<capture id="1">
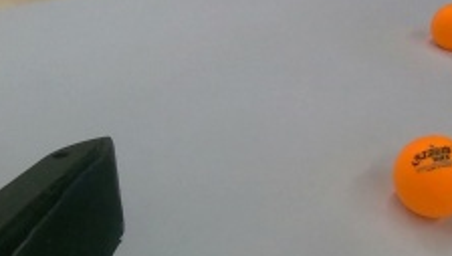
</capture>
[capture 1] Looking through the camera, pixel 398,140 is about 0.26 m away.
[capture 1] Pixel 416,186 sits 0.19 m from the camera.
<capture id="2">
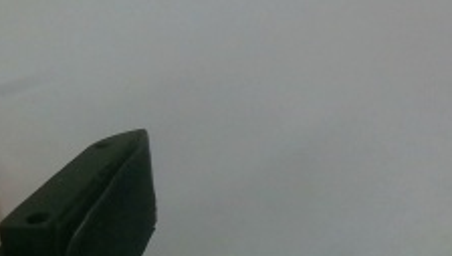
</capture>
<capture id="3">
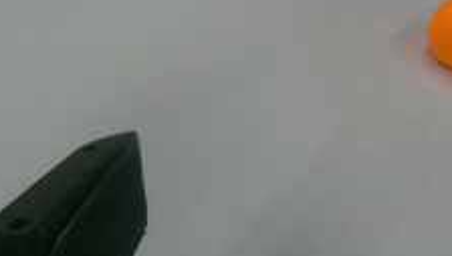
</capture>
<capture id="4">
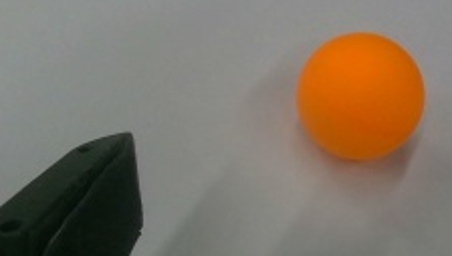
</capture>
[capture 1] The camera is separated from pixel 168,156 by 0.24 m.
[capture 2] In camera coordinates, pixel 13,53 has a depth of 0.26 m.
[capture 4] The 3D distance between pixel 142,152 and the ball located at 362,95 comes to 0.07 m.
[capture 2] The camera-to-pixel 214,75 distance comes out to 0.25 m.
